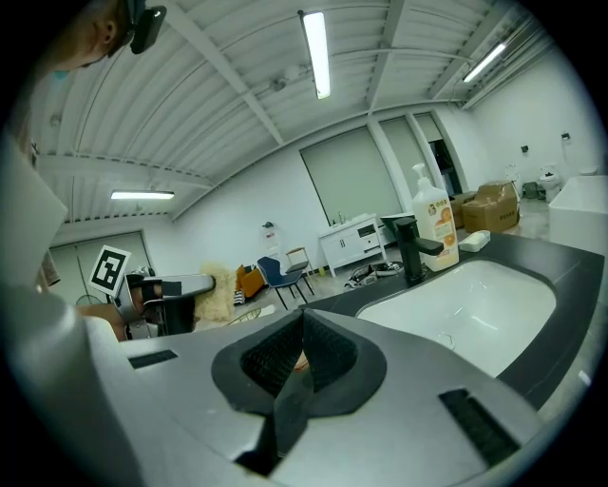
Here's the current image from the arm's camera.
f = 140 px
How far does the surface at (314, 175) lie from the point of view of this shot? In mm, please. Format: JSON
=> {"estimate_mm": 2871}
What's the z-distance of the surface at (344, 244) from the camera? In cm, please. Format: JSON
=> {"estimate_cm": 236.7}
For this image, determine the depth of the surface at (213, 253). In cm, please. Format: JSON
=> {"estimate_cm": 340.9}
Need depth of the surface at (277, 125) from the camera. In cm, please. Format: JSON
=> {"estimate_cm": 222.1}
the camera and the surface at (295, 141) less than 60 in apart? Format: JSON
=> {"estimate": false}
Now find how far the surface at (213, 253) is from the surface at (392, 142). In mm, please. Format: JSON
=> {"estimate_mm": 5058}
